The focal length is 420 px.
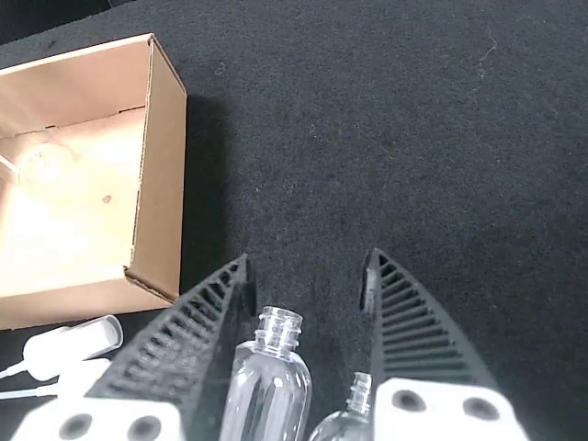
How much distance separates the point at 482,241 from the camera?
20.7 cm

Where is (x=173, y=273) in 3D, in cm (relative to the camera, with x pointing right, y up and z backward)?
(-6.2, -3.1, -22.5)

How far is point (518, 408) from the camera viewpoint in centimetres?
17.4

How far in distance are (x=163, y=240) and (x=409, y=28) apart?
210 mm

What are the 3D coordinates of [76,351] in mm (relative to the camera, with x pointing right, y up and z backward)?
(-109, -69, -214)

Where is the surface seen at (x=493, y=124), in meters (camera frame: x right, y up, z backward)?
(0.115, 0.052, -0.235)

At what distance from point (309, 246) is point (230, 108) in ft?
0.388

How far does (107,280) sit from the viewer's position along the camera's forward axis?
0.611ft

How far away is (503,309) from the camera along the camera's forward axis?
0.191 m

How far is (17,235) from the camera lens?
10.76 inches

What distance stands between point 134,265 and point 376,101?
0.171 m

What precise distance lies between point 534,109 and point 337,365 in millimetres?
177

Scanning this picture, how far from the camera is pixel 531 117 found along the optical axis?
232mm

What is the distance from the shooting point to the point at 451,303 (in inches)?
7.81

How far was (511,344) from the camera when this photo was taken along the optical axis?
0.183 meters

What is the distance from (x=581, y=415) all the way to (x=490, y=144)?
0.446ft

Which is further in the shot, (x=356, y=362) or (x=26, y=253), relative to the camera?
(x=26, y=253)

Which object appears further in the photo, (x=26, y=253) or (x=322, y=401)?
(x=26, y=253)

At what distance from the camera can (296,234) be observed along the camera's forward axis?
23.0 cm

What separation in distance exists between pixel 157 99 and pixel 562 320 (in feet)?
0.774

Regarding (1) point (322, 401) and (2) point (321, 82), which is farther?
(2) point (321, 82)
